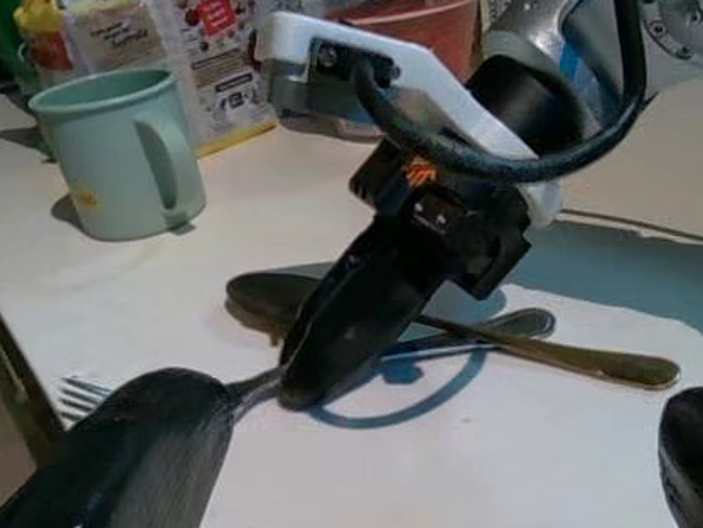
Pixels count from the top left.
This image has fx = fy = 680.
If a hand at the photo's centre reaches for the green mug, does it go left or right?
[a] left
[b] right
a
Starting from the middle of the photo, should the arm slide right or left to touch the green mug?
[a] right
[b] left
b
